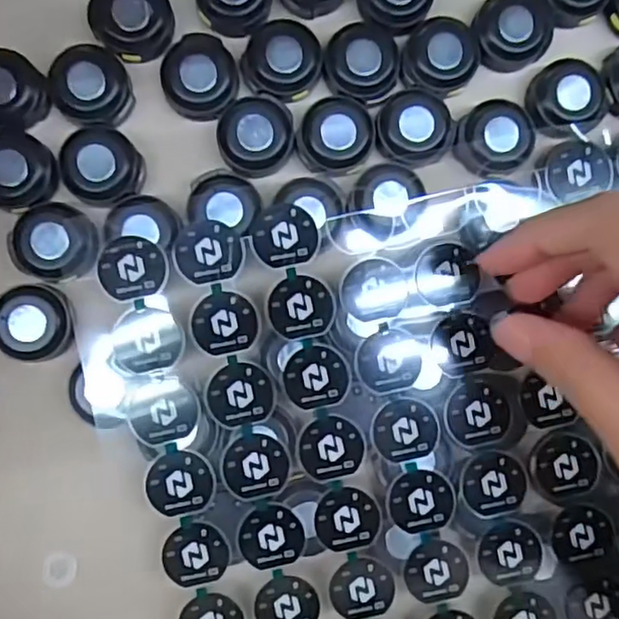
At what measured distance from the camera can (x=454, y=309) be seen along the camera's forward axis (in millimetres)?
241

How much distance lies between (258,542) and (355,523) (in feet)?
0.122

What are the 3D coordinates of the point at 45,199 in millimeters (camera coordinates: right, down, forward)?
(-101, -42, 240)

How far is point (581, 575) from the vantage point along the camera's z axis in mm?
240

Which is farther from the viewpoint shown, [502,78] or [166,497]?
[502,78]

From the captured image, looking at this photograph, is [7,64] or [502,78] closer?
[7,64]

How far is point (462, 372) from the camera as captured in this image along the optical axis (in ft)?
0.789

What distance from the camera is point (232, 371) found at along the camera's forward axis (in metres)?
0.235

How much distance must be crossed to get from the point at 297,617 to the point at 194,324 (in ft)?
0.384

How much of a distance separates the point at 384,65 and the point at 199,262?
10.5cm

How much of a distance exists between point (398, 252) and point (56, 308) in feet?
0.427

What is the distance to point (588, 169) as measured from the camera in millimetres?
241

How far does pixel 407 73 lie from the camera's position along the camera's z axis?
246 mm

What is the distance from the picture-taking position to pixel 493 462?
0.239 m

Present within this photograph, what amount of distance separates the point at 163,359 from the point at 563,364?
0.453ft

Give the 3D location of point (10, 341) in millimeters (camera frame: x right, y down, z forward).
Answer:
(-110, 12, 230)

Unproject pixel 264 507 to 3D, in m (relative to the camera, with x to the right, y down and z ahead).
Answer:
(-0.017, 0.074, 0.235)

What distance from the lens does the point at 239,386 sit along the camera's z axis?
9.27 inches

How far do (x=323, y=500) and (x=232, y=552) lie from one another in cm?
3.9

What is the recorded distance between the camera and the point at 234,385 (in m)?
0.235
